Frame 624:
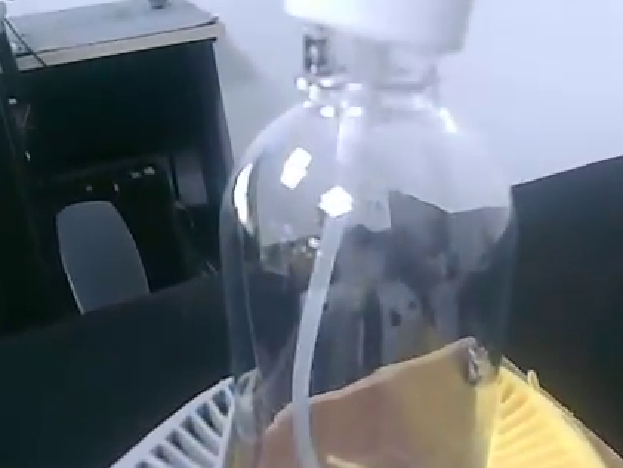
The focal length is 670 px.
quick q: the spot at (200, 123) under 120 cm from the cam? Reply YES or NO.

NO

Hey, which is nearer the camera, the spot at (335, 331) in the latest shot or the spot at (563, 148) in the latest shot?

the spot at (335, 331) in the latest shot

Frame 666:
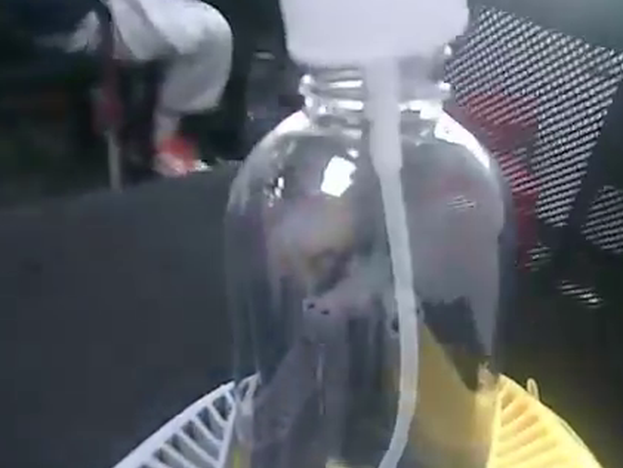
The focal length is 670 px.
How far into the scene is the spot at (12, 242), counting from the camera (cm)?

approximately 37.8 cm

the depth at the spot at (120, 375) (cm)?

approximately 30.2 cm

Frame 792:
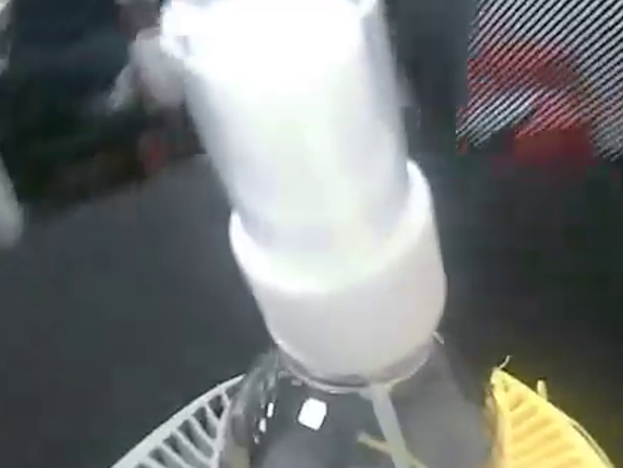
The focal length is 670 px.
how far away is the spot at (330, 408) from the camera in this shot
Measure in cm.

approximately 9.4 cm

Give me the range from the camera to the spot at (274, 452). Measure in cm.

approximately 9.9 cm

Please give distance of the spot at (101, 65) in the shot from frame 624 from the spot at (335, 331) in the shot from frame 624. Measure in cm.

approximately 185.1 cm

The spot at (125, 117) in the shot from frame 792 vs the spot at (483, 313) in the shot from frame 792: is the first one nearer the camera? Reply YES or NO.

NO

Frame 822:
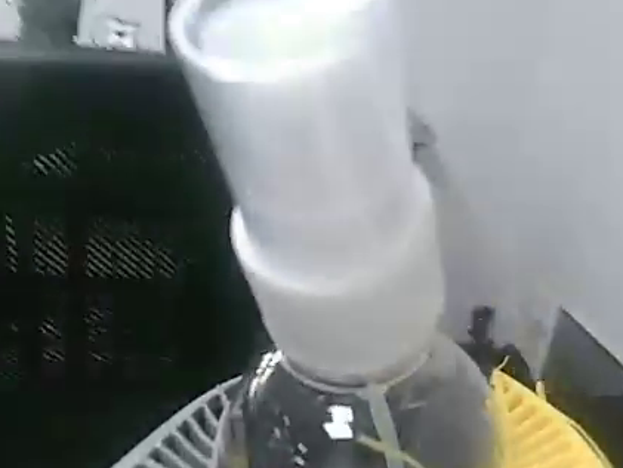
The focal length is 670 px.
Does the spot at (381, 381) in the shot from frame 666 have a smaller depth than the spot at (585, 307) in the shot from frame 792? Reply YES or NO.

YES

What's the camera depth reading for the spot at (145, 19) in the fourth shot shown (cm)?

approximately 203.0 cm

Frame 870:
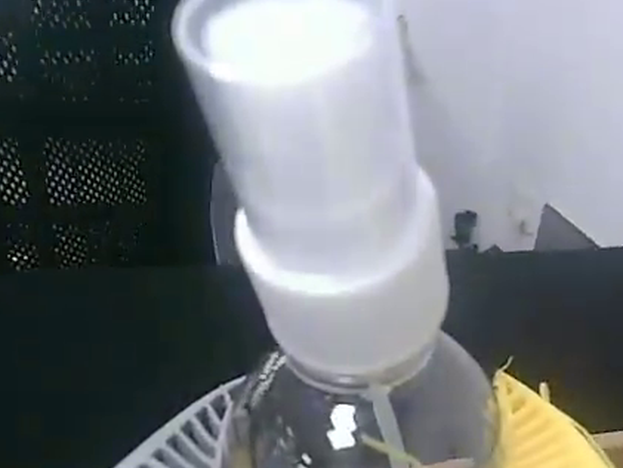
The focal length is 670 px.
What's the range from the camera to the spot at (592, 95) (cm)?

approximately 115.7 cm

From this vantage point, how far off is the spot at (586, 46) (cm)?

approximately 116.0 cm

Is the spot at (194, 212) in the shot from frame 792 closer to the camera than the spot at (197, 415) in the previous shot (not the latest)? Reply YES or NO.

NO

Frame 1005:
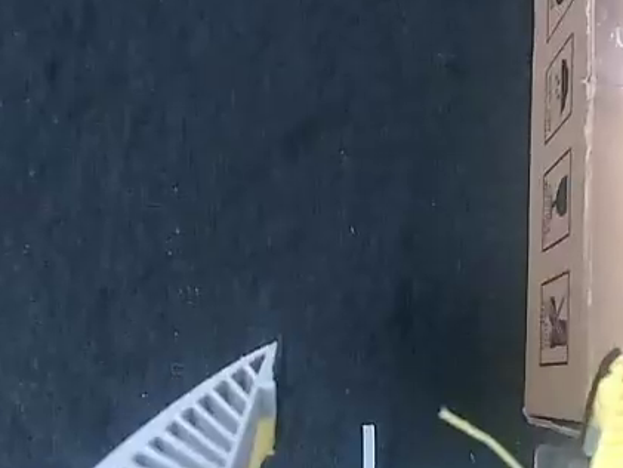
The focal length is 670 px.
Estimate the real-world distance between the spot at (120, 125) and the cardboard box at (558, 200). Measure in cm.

approximately 13.1 cm

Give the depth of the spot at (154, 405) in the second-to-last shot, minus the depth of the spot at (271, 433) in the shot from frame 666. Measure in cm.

16.0 cm

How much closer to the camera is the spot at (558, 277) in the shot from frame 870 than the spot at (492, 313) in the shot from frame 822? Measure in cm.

136.2 cm

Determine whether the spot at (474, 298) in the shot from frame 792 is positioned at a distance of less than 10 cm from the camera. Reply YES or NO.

NO

